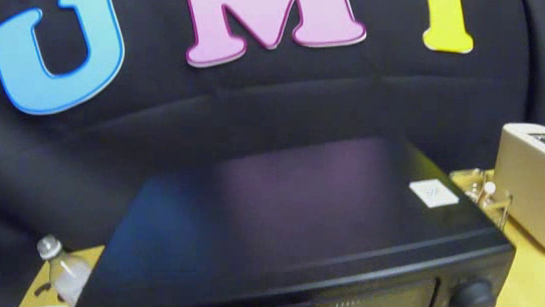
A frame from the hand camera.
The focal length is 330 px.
**Question:** What's the as-the-crow-flies distance from the small bottle near (64, 268) to the spot at (292, 201)?
**Answer:** ~311 mm

**Question:** Does the black toaster oven near (290, 261) appear deeper in the image than the spot at (104, 83)?
**Answer:** no

**Question:** Distance from the spot at (226, 123) to the black toaster oven near (290, 261)?
**Answer:** Estimated: 533 mm.

**Question:** What's the distance from my viewpoint to the small bottle near (64, 268)?
**Answer:** About 333 mm.

